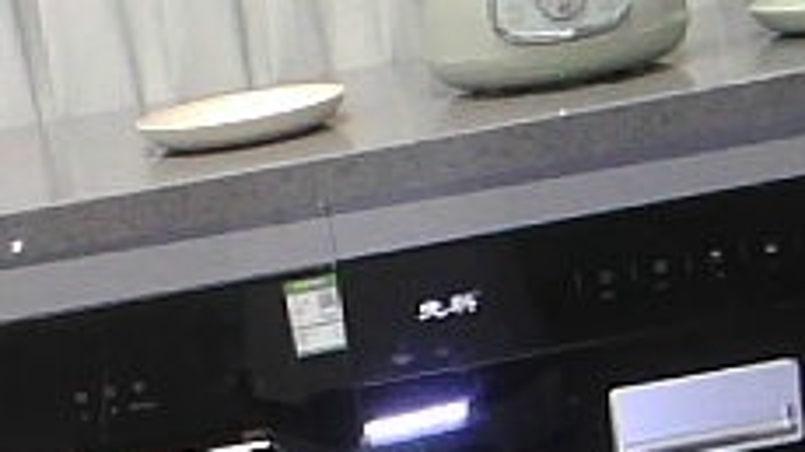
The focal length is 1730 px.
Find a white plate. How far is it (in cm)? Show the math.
Location: (253, 113)
Endpoints: (146, 135), (336, 100)
Apparent span = √((336 - 146)² + (135 - 100)²) = 193 px
Physical span ≈ 17.2 cm
Depth = focal length · physical span / apparent span = 1730 · 17.2 / 193 = 154.2 cm
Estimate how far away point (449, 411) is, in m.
1.48
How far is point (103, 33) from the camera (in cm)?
201.0
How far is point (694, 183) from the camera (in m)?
1.44
